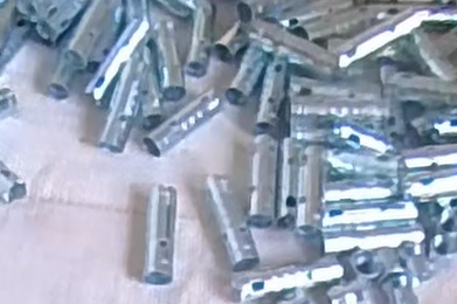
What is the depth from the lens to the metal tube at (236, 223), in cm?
32.6
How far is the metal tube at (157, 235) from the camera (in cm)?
32.2
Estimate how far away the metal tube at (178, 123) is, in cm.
35.2
